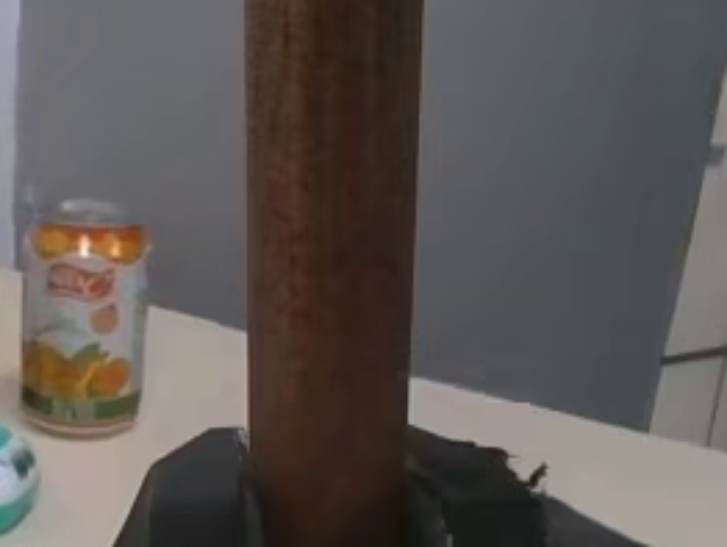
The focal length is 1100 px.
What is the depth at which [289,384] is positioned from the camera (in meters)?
0.080

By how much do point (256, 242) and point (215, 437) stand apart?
1.8cm

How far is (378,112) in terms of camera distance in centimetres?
7.8

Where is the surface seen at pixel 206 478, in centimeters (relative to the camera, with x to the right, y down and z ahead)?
(-1.2, 1.6, 8.2)

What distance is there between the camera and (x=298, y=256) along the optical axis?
0.078 metres

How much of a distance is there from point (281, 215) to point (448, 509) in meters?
0.024

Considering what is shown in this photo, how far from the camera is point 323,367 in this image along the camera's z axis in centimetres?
8.0

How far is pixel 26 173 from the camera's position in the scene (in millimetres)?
865

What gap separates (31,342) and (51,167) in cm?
36.7

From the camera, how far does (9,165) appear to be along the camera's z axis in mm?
858

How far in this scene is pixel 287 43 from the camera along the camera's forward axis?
0.251 ft

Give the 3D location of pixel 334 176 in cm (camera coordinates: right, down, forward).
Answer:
(-0.2, -0.7, 7.7)

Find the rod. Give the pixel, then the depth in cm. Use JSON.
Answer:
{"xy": [339, 192], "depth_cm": 7.8}

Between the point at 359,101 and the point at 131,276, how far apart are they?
46.3 centimetres

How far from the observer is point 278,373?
80 millimetres
